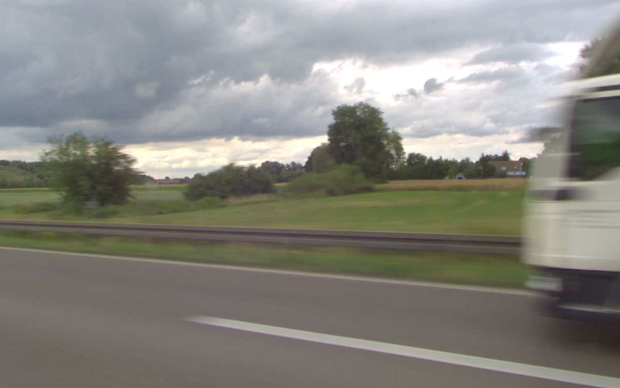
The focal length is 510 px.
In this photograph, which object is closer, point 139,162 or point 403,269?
point 403,269

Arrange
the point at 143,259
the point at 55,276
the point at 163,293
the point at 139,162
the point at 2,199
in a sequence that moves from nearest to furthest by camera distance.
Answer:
the point at 163,293 < the point at 55,276 < the point at 143,259 < the point at 139,162 < the point at 2,199

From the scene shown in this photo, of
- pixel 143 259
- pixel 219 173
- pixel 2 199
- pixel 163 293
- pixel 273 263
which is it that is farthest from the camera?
pixel 2 199

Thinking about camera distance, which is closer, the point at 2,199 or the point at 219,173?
the point at 219,173

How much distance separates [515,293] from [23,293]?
745 cm

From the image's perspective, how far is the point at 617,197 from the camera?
4.75m

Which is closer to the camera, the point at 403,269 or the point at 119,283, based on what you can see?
the point at 119,283

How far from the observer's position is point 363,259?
11376mm

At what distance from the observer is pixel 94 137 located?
2034 inches

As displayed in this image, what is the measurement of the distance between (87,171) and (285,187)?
3495 cm

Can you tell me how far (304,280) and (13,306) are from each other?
447 cm

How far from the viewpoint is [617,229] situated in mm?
4799

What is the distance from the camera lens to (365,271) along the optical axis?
9497 mm

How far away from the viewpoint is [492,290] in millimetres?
8068

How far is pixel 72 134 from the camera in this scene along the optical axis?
52923 millimetres

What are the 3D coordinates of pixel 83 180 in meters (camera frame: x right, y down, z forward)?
(-22.35, -1.28, 48.72)

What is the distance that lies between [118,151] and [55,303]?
45.6 metres

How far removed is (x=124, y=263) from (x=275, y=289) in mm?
4483

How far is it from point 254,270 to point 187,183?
57427 millimetres

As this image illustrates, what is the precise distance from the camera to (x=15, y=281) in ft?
28.3

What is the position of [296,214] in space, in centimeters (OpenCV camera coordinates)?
(-95, 133, 3414)

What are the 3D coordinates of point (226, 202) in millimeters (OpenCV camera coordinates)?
(-9401, 969, 56653)

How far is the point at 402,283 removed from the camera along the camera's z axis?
28.3 ft
